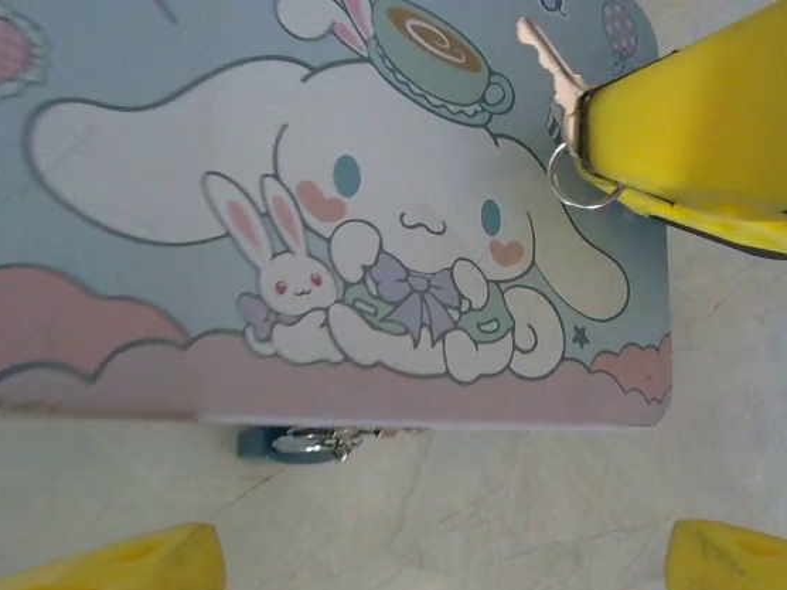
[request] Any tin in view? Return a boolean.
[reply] True
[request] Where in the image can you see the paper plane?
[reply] I can't spot any paper plane.
